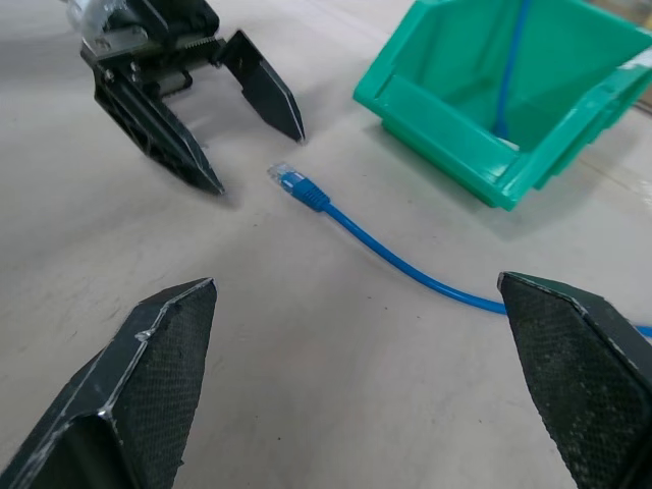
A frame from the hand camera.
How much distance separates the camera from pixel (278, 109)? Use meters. The depth is 0.244 m.
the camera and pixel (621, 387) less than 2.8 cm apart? no
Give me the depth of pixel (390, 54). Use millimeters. About 228 mm.
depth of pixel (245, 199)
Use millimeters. 209 mm or so.
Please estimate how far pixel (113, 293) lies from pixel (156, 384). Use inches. It comes to 4.5 in.
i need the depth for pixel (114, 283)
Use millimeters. I'd say 168 mm.
